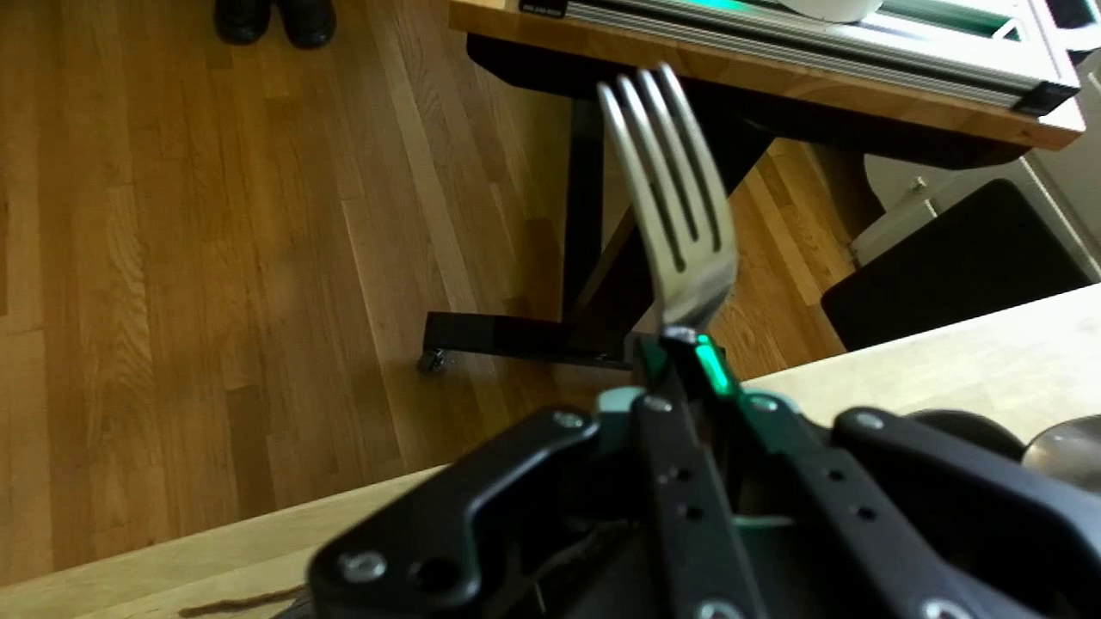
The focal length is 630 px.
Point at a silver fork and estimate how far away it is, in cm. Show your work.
Position in the image: (674, 183)
Edges: (633, 210), (722, 185)
Apparent size = sqrt((722 - 633)^2 + (210 - 185)^2) = 92 px
True size ≈ 2.1 cm
Distance from the camera = focal length * true size / apparent size = 630 * 2.1 / 92 = 14.4 cm
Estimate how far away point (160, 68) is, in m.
1.456
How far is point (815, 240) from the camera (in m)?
1.629
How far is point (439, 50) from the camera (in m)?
1.639
